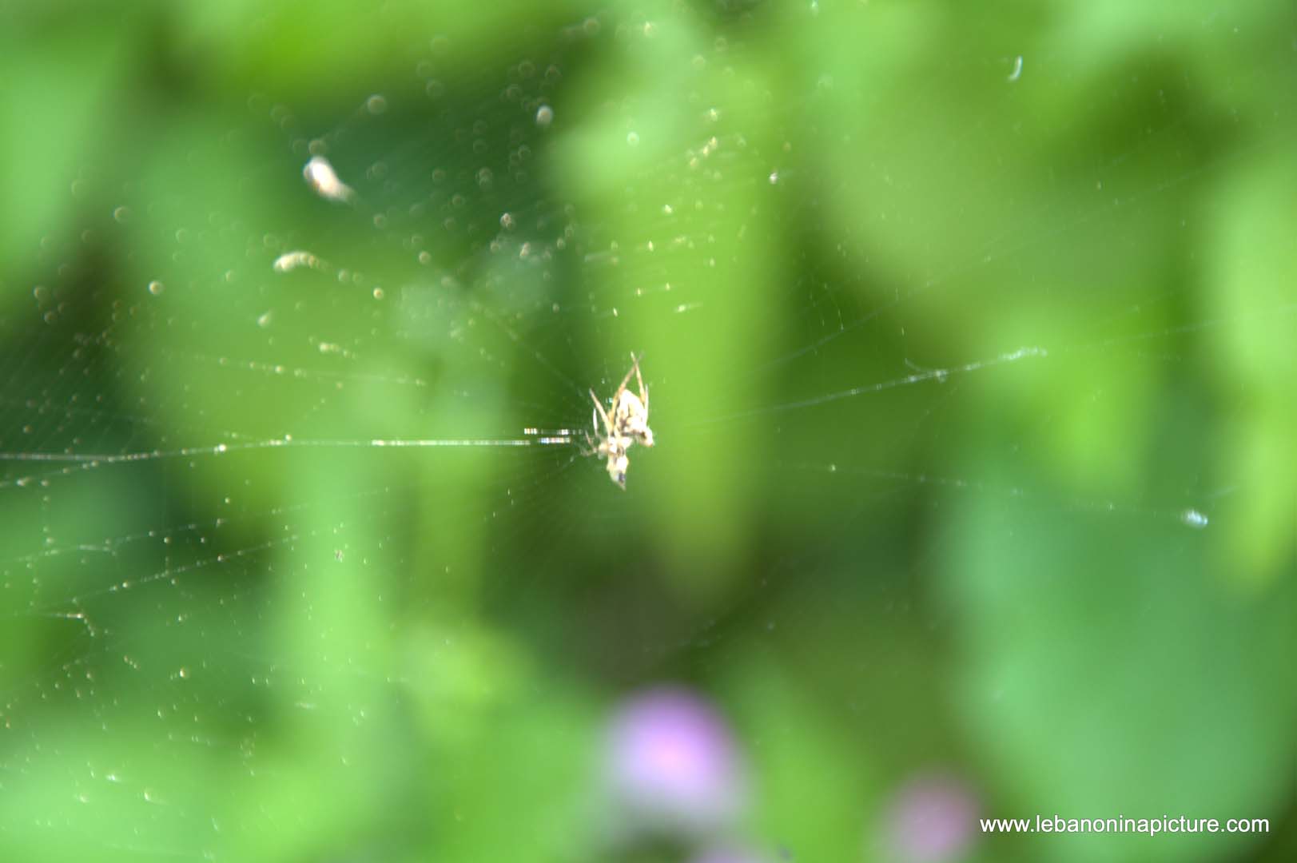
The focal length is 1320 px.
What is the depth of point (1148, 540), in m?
0.175
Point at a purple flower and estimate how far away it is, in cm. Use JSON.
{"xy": [674, 763], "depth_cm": 18.5}
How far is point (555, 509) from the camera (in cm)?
20.0
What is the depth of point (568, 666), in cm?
19.3
